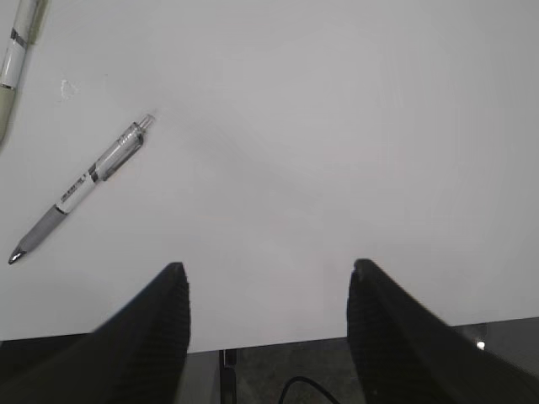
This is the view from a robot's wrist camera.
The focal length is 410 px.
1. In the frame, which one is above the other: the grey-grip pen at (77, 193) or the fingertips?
The grey-grip pen at (77, 193).
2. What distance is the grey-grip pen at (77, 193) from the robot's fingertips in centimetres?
Approximately 23.5 cm.
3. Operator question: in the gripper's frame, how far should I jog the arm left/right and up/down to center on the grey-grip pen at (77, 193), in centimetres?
Left by 13.6 cm, down by 5.9 cm.
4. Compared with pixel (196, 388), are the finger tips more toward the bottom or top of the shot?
Top.
